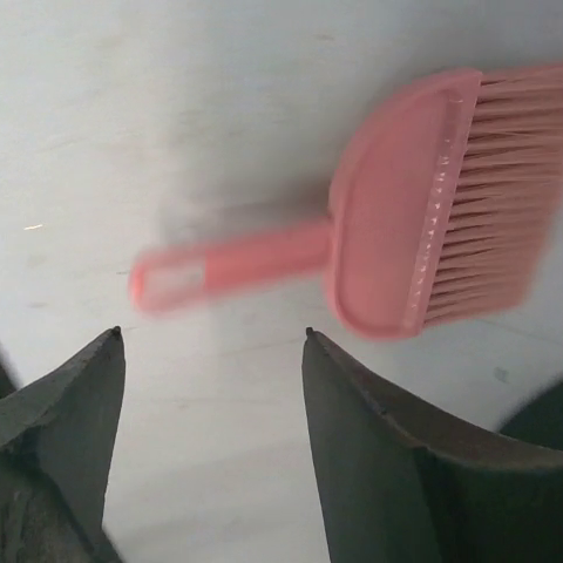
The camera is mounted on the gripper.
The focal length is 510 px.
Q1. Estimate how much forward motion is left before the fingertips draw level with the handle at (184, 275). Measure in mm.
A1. 59 mm

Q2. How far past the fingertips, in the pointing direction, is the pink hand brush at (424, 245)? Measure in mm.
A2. 72 mm

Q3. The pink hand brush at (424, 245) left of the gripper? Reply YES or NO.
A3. NO

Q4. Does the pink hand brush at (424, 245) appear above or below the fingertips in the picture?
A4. Above

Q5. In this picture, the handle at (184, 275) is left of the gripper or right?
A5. Left

